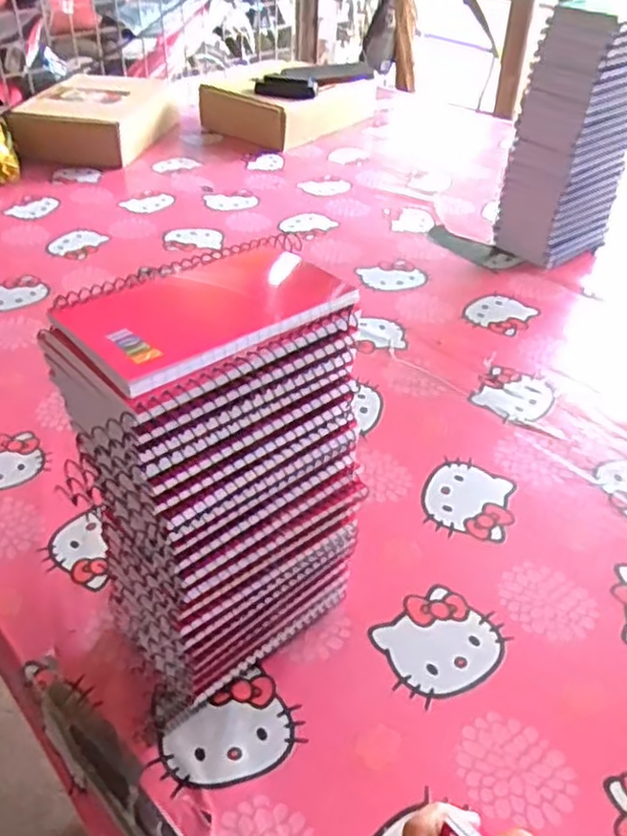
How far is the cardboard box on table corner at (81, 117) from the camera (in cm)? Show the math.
Edge pixels: (5, 117), (175, 125)
Physical size ≈ 28.9 cm
Apparent size = sqrt((175 - 5)^2 + (125 - 117)^2) = 170 px
Focal length ≈ 720 px
Distance = focal length * physical size / apparent size = 720 * 28.9 / 170 = 122.4 cm
